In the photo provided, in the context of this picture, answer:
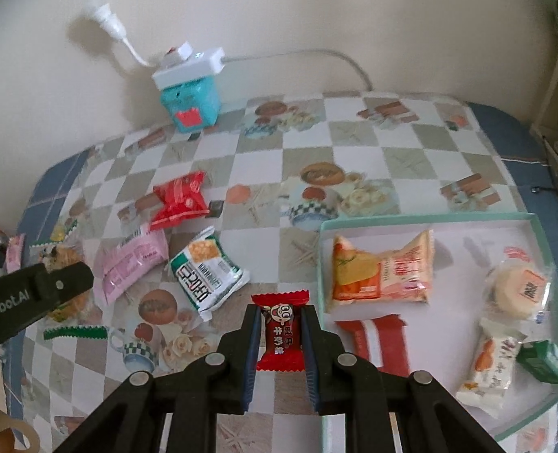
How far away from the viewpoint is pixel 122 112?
41.1 centimetres

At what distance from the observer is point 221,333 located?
213mm

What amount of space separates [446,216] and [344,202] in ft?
0.371

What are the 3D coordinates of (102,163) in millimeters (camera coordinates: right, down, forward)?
(-361, -138, 409)

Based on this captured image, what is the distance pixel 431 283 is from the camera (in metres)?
0.195

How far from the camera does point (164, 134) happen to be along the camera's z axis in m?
0.408

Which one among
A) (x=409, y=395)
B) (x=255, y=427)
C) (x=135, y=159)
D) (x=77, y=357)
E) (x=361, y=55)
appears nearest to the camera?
(x=409, y=395)

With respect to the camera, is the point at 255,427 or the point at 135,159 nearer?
the point at 255,427

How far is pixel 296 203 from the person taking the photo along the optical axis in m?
0.276

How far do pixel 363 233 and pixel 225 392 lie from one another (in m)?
0.201

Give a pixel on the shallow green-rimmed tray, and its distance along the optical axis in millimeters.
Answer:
(427,219), 217 millimeters

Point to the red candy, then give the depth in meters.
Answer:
(280, 336), 0.111 meters

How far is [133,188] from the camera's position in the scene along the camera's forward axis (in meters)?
0.342

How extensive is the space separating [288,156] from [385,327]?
234mm

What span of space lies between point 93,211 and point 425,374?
18.05 inches

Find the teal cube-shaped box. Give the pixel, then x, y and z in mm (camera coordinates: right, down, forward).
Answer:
(190, 107), at (-138, -189, 345)

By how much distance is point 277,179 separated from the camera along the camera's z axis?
0.299 metres

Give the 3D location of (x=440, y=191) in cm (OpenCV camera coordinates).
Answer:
(19.5, -4.7, 25.7)

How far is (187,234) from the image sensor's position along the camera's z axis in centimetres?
27.8

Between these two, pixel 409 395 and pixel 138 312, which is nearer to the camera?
pixel 409 395
